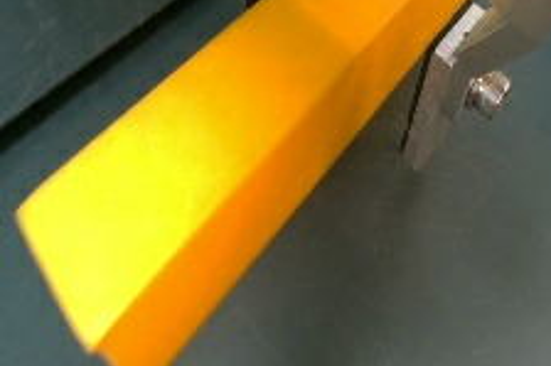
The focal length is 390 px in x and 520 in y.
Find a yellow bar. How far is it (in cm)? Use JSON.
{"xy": [146, 232], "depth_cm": 9.2}
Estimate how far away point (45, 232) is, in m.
0.091
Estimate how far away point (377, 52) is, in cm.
13.2
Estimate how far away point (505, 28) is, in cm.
9.2
